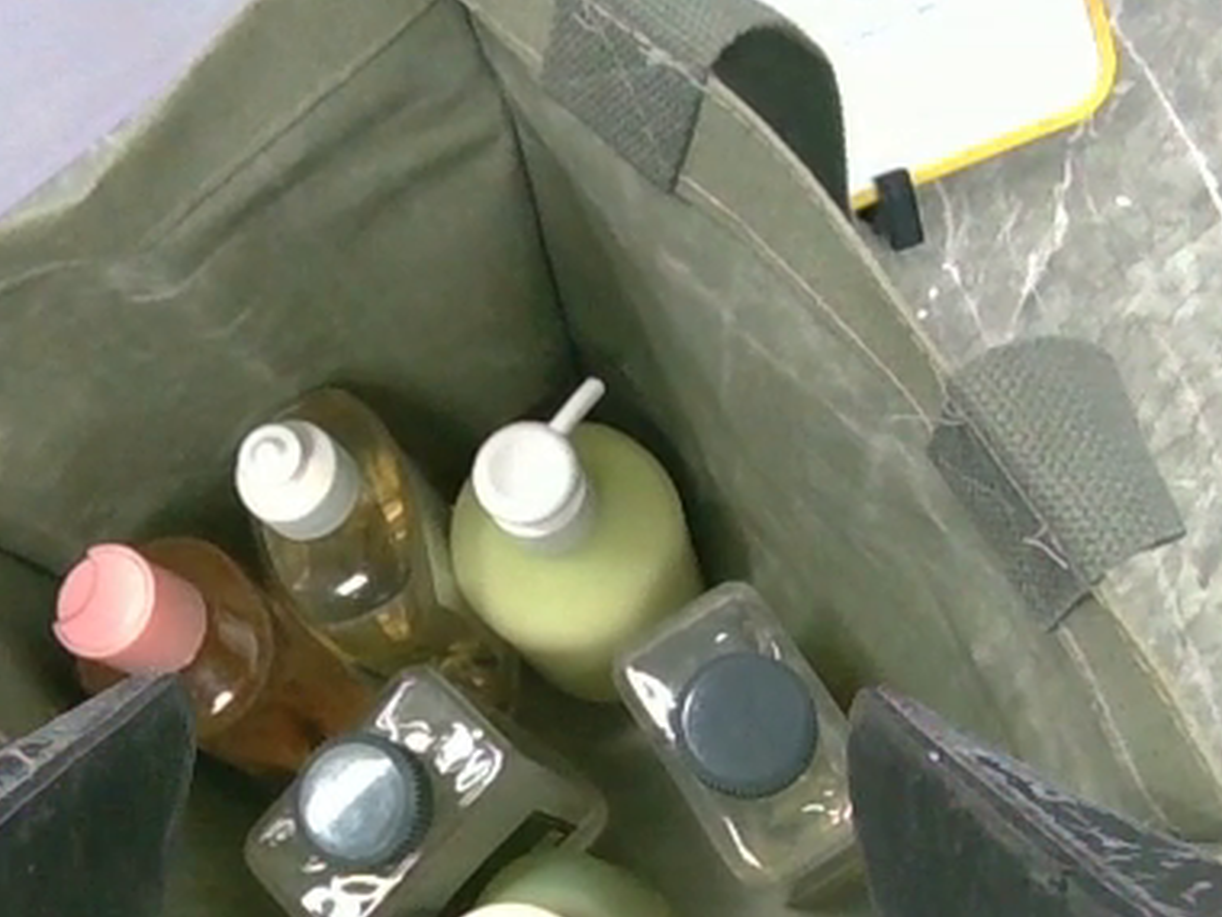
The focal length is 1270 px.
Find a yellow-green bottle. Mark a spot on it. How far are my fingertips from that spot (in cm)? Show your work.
Where the fingertips would meet: pixel (537, 711), depth ≈ 14.9 cm
Yellow-green bottle: pixel (554, 522), depth ≈ 36.1 cm
Forward = object depth − fingertip depth = 36.1 − 14.9 = 21.2 cm
Right of the fingertips ≈ 0.7 cm
Down from the fingertips ≈ -2.7 cm
Distance = √(forward² + right² + down²) = √(21.2² + 0.7² + (-2.7)²) = 21.4 cm
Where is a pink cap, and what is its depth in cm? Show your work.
Position in the image: (130, 616)
Opposite edges: (63, 582), (198, 650)
Size in pixels = √((198 − 63)² + (650 − 582)²) = 151 px
Actual size ≈ 4.1 cm
Distance from the camera = focal length × actual size ÷ size in pixels = 1270 × 4.1 ÷ 151 = 34.5 cm
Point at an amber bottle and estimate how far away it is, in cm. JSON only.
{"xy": [313, 500], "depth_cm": 35.5}
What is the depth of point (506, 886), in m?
0.37
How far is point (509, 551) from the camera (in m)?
0.39
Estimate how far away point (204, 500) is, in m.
0.41
